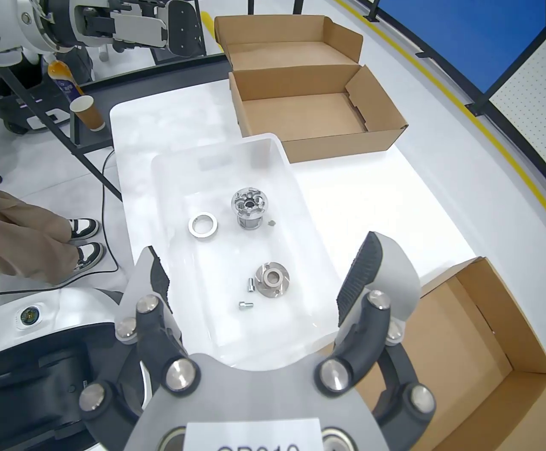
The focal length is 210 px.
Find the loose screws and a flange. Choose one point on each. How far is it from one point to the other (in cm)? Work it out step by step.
Loose screws: pixel (247, 305), depth ~ 30.7 cm
Flange: pixel (274, 280), depth ~ 32.5 cm
Gap in the image plane ~ 5.2 cm
Depth gap = 32.5 - 30.7 = 1.8 cm
Total distance = sqrt(gap in the image plane**2 + depth gap**2) = sqrt(5.2**2 + 1.8**2) = 5.5 cm
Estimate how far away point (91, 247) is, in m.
0.881
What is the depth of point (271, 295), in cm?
31.6
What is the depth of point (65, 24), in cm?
16.8
